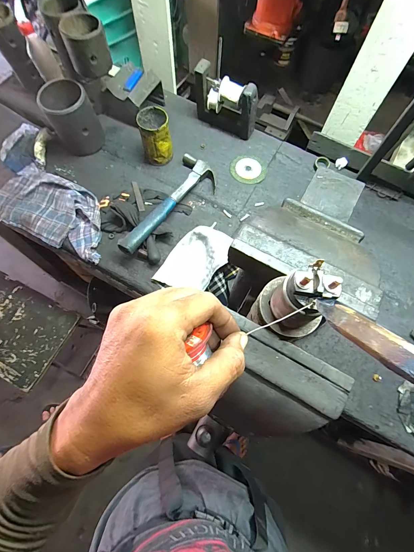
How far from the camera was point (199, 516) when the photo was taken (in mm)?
361

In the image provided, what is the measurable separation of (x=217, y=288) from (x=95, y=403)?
41.2 cm

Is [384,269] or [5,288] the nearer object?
[384,269]

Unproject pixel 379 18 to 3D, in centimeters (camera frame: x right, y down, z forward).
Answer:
(36.7, -54.5, 58.0)

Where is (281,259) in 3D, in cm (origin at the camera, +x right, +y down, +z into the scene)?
(9.6, -2.1, 34.1)

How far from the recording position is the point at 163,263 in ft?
2.04

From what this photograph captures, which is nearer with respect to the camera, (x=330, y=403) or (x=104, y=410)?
(x=104, y=410)

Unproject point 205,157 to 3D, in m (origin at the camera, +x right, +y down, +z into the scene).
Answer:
(-0.004, -0.331, 0.763)

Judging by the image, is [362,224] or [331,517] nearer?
[362,224]

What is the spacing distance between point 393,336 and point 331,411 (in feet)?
0.45

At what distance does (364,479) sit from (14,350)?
1534 mm

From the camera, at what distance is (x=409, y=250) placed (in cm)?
67.0

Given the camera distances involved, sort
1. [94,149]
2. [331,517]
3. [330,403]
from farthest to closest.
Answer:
[331,517] → [94,149] → [330,403]

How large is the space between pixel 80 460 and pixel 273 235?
1.013ft

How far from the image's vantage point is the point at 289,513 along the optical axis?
3.573 ft

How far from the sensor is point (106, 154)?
29.72 inches

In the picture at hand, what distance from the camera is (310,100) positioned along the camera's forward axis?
219.1cm

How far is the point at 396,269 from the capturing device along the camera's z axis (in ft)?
2.13

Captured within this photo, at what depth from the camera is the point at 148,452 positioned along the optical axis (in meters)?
0.64

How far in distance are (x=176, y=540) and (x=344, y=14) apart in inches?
55.45

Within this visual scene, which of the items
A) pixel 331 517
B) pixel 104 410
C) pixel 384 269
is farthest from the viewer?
pixel 331 517

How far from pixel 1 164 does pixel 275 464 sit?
149.2 centimetres

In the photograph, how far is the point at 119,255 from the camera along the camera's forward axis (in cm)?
64.5
